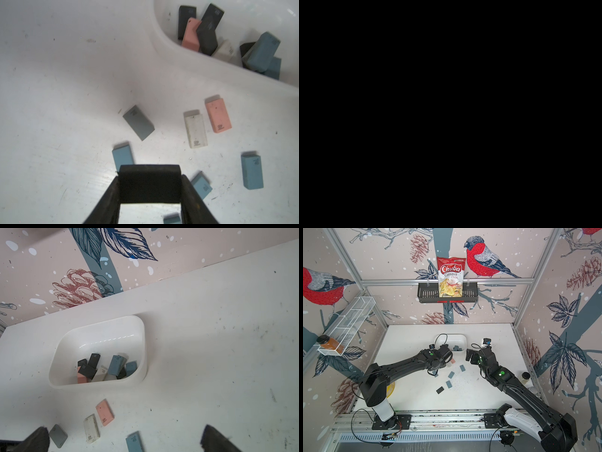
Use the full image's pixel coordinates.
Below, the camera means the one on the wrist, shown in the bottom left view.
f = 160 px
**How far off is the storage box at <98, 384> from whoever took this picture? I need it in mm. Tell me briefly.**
The camera is separated from the storage box at <98, 384> by 301 mm.

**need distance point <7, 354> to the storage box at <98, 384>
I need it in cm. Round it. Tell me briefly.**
A string stretched from point <7, 354> to the storage box at <98, 384> would measure 51 cm.

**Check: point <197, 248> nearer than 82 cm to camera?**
yes

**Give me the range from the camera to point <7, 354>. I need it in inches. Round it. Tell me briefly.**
Point <7, 354> sits 21 in from the camera.

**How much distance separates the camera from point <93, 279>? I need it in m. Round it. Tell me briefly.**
Along the camera's viewing axis, point <93, 279> is 0.56 m out.

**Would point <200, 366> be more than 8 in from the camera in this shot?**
yes

